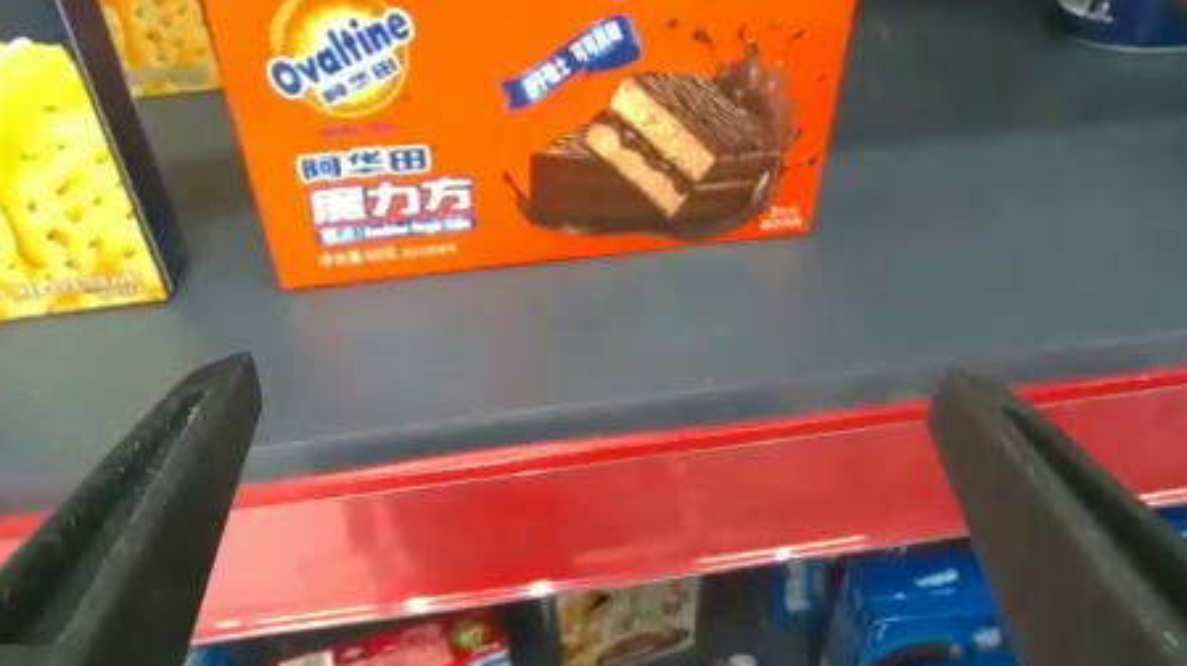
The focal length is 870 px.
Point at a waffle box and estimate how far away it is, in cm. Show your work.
Location: (588, 122)
Opposite edges: (233, 121), (831, 121)
Span in pixels = 831 − 233 = 598 px
Physical span ≈ 17.0 cm
Distance from the camera = focal length × physical span ÷ span in pixels = 870 × 17.0 ÷ 598 = 24.7 cm
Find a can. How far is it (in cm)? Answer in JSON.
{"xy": [1140, 3], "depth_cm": 38.0}
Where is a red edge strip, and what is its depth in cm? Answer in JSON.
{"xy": [477, 527], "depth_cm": 21.9}
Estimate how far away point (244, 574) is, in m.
0.218
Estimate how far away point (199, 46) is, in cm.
37.1
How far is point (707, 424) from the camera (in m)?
0.223
